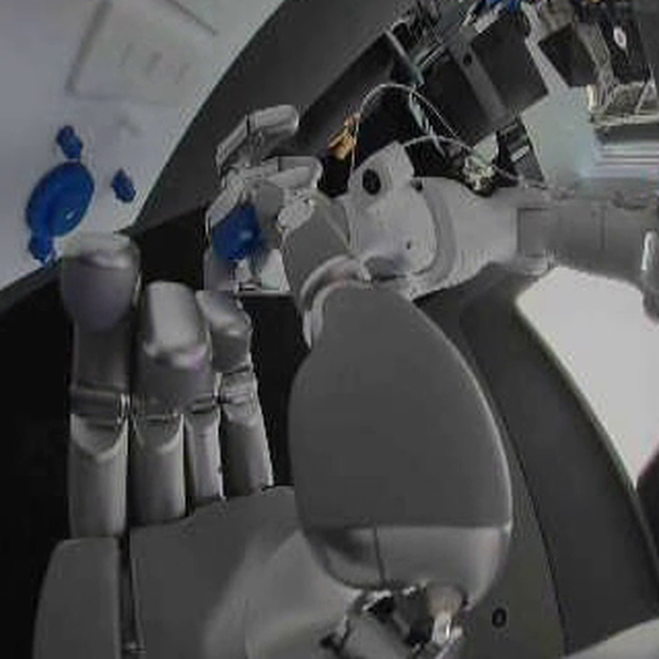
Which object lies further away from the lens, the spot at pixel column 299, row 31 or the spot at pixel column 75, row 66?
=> The spot at pixel column 299, row 31.
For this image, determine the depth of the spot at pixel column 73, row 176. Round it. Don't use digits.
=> Thirteen centimetres.
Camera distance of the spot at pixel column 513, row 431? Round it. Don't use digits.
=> One hundred forty-nine centimetres.
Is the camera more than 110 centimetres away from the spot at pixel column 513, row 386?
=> Yep.
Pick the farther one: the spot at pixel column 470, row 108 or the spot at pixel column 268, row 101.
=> The spot at pixel column 470, row 108.
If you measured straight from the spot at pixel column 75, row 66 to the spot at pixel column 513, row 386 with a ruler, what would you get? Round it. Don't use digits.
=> Two hundred thirteen centimetres.
